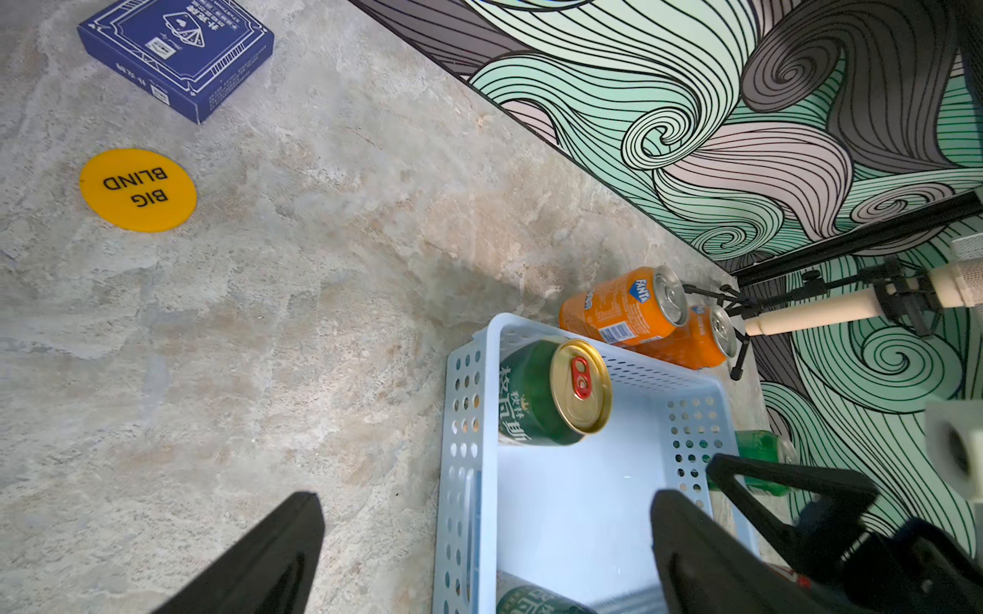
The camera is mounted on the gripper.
I'm trying to figure out if the yellow disc or the orange can at 633,310 is closer to the camera. Which?
A. the yellow disc
B. the orange can
A.
How wide does the hand have to open to take the green gold-topped can at 554,378?
A. 0.073 metres
B. 0.038 metres
C. 0.020 metres
A.
need distance the green gold-topped can at 554,378 to the yellow disc at 138,188
A. 0.093 metres
B. 0.055 metres
C. 0.157 metres
D. 0.266 metres
D.
Say the depth of the green gold-topped can at 554,378.
A. 0.931 metres
B. 0.200 metres
C. 0.431 metres
D. 2.008 metres
B.
